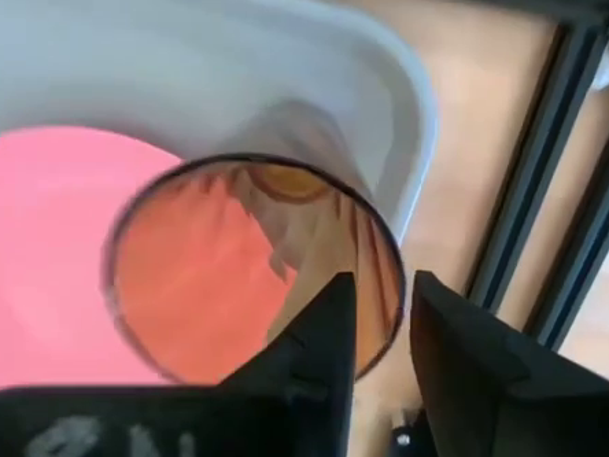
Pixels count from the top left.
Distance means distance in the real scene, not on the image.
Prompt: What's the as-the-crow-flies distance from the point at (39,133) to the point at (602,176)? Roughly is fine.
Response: 0.32m.

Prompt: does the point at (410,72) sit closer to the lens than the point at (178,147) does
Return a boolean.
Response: True

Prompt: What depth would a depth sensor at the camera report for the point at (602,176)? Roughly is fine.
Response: 0.25m.

